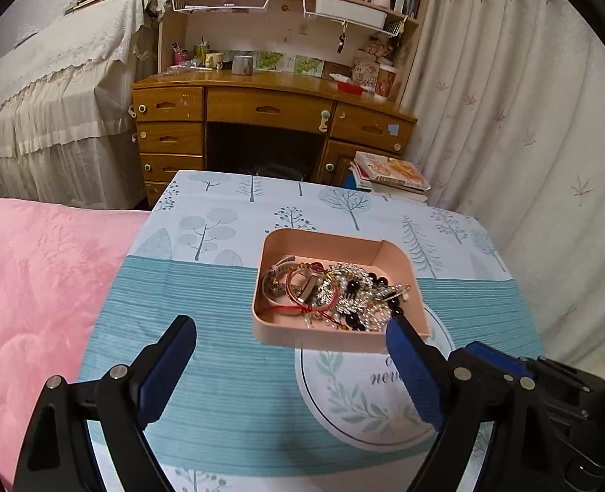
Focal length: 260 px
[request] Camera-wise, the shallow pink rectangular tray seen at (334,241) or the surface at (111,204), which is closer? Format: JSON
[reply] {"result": "shallow pink rectangular tray seen at (334,241)"}
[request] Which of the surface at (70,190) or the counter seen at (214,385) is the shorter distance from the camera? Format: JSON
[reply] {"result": "counter seen at (214,385)"}
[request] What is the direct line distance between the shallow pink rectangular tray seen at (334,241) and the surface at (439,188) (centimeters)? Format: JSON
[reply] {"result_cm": 73.5}
